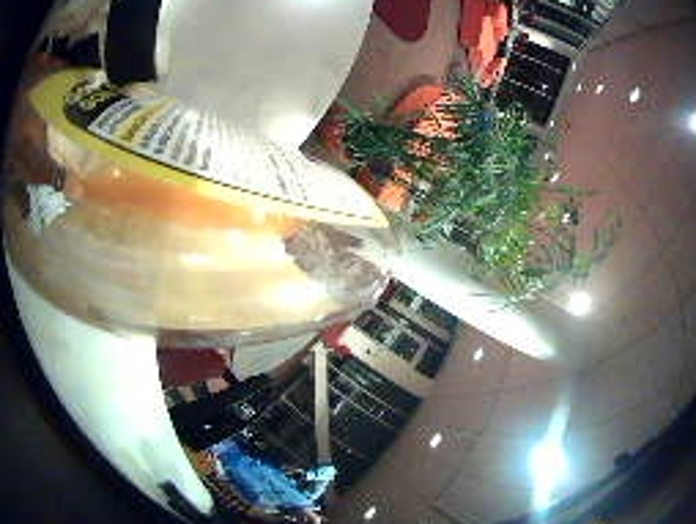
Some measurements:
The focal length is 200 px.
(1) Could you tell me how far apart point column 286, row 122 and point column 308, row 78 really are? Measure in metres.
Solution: 0.11 metres.
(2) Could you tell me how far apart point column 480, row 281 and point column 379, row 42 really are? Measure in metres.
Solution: 1.93 metres.
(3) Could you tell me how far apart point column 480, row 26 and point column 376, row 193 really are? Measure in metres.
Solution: 2.91 metres.
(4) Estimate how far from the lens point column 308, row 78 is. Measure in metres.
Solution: 0.33 metres.
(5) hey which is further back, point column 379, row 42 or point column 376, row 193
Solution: Point column 376, row 193.
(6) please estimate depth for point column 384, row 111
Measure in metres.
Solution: 1.65 metres.
